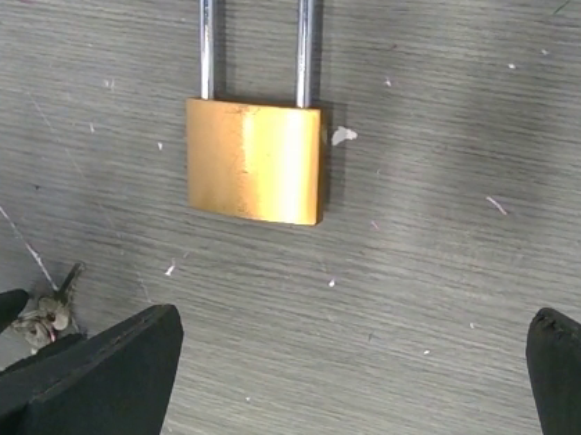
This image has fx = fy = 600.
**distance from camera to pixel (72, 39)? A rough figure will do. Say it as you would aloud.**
Eleven inches

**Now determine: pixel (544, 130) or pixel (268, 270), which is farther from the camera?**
Pixel (268, 270)

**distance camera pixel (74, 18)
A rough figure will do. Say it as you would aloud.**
Eleven inches

